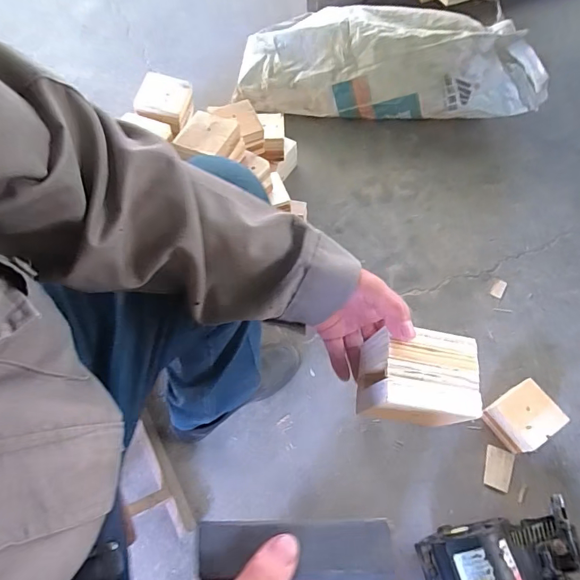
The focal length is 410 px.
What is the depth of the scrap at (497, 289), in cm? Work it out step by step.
Edges: (502, 280), (494, 297)
Real size ~ 4.4 cm
Apparent size = sqrt((502 - 494)**2 + (297 - 280)**2) = 19 px
Distance = focal length * real size / apparent size = 410 * 4.4 / 19 = 94.9 cm
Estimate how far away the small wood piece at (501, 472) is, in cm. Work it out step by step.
Edges: (501, 448), (494, 489)
Real size ~ 7.7 cm
Apparent size = sqrt((501 - 494)**2 + (489 - 448)**2) = 42 px
Distance = focal length * real size / apparent size = 410 * 7.7 / 42 = 75.2 cm
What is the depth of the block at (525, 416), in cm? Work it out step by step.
Edges: (499, 440), (550, 397)
Real size ~ 12.3 cm
Apparent size = sqrt((550 - 499)**2 + (440 - 397)**2) = 67 px
Distance = focal length * real size / apparent size = 410 * 12.3 / 67 = 75.3 cm
